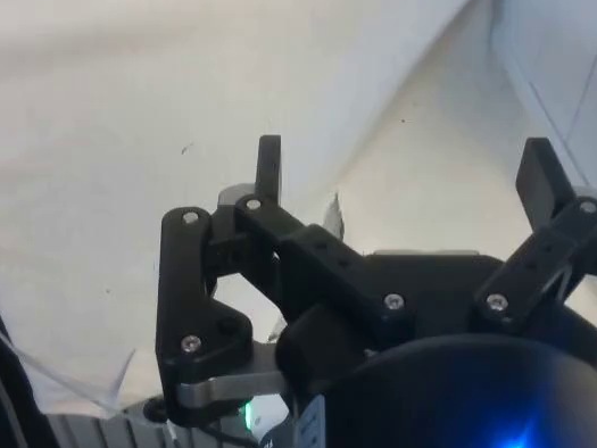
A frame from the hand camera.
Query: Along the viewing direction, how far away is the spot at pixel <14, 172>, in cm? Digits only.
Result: 63.5
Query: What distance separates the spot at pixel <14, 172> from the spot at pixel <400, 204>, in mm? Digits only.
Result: 367
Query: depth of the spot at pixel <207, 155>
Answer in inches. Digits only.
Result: 25.2
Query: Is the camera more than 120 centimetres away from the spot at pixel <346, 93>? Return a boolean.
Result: false
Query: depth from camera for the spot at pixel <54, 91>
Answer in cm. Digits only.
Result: 58.5
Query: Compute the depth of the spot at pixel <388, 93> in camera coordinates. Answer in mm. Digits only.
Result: 583
